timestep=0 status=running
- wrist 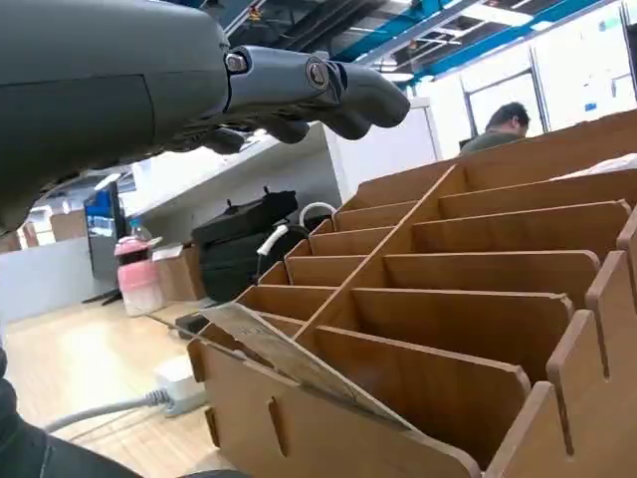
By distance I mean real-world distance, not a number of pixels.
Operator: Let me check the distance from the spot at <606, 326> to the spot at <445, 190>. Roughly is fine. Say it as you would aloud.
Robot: five inches
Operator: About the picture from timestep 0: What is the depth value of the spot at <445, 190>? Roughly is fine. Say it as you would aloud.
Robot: nine inches
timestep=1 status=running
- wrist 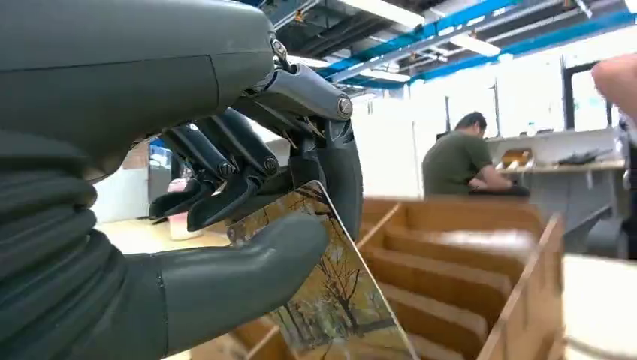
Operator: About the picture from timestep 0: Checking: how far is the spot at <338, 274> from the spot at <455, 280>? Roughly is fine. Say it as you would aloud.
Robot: three inches
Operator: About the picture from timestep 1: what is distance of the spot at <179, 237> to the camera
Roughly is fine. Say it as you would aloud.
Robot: thirty-four inches
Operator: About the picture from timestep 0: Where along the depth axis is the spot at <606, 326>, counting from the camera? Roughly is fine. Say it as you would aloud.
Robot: five inches
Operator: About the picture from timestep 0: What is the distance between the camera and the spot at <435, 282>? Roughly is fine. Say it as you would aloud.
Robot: seven inches
